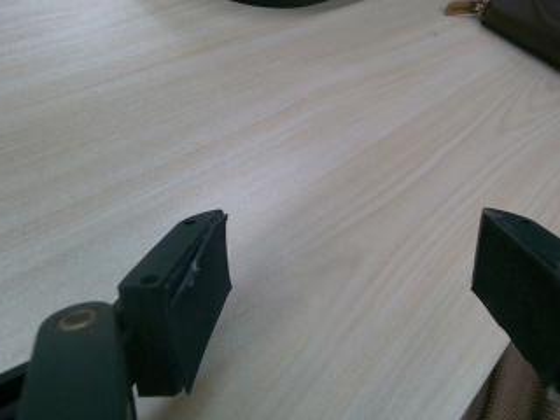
what is distance of the spot at pixel (511, 203) to the camera
A rough figure will do. Reply in plain English.
Relative to the camera, the spot at pixel (511, 203) sits at a depth of 0.20 m.
Find the distance between the spot at pixel (214, 361) and the camera. A rough figure will do. Reply in plain English.
The spot at pixel (214, 361) lies at roughly 0.13 m from the camera.
Please compute the straight-line distance between the spot at pixel (300, 286) and the spot at pixel (214, 361). A rough figure will do. Reply in plain English.
Measured point to point, the spot at pixel (300, 286) and the spot at pixel (214, 361) are 0.04 m apart.
Which one's nearer, the spot at pixel (300, 286) or the spot at pixel (179, 235)? Reply in plain English.
From the camera's viewpoint, the closer of the spot at pixel (300, 286) and the spot at pixel (179, 235) is the spot at pixel (179, 235).
Can you tell how far the spot at pixel (130, 174) is from the camera? A rough figure will do. Reply in plain English.
Relative to the camera, the spot at pixel (130, 174) sits at a depth of 0.15 m.
how far is the spot at pixel (343, 184) from the spot at pixel (511, 203) in real life
A rough figure will do. Reply in plain English.
Measured point to point, the spot at pixel (511, 203) and the spot at pixel (343, 184) are 0.10 m apart.
Which is the closer of the two, the spot at pixel (405, 109) or the spot at pixel (343, 184)? Reply in plain English.
Looking at the spot at pixel (405, 109) and the spot at pixel (343, 184), the camera sits closer to the spot at pixel (343, 184).
